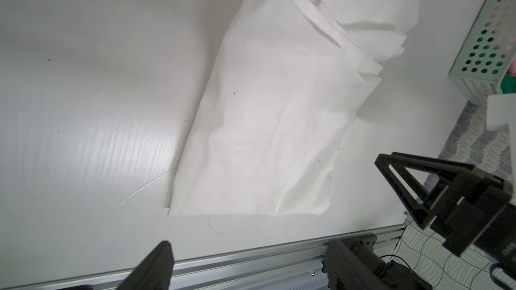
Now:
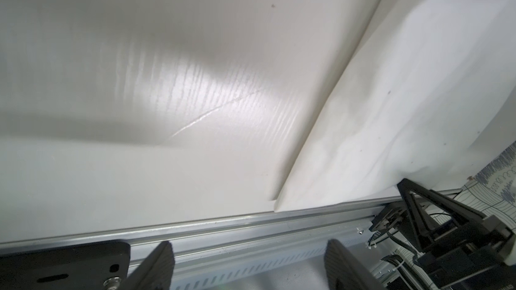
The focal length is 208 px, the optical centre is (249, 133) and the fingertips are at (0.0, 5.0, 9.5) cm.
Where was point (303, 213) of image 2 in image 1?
[252, 254]
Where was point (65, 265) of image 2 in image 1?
out of view
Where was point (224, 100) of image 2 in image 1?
[163, 171]
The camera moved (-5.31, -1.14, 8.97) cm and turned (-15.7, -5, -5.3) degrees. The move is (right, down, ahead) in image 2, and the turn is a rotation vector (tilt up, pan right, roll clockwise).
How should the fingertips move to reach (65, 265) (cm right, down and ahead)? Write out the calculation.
Match in image 1: out of view, so can't triangulate
Estimated depth ≈ 13.7 cm
Right of the camera ≈ -12.2 cm
Down from the camera ≈ 8.2 cm
From the fingertips = (right, down, depth) - fingertips = (-12.2, 8.2, 13.7) - (0.0, 5.0, 9.5) = (-12.2, 3.2, 4.2) cm
Between the fingers? no
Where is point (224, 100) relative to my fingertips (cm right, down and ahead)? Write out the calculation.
Match in image 1: (163, 171)
Lens distortion: small
Without the rotation = (163, 171) rotated by (15.7, 5, 5.3) degrees = (184, 106)
Parallax in x = 184 - 224 = -40 px
Pixels from centre = 184 - 249 = -65 px
Depth = (focal length * move right - pixels from centre * move ahead) / parallax = (208 * (-5.31) - (-65) * 8.97) / (-40) = (-1104.48 - (-583.05)) / (-40) = -521.43 / (-40) = 13.0 cm
Right of the camera ≈ -1.6 cm
Down from the camera ≈ -1.9 cm
From the fingertips = (right, down, depth) - fingertips = (-1.6, -1.9, 13.0) - (0.0, 5.0, 9.5) = (-1.6, -6.9, 3.5) cm
Between the fingers? no
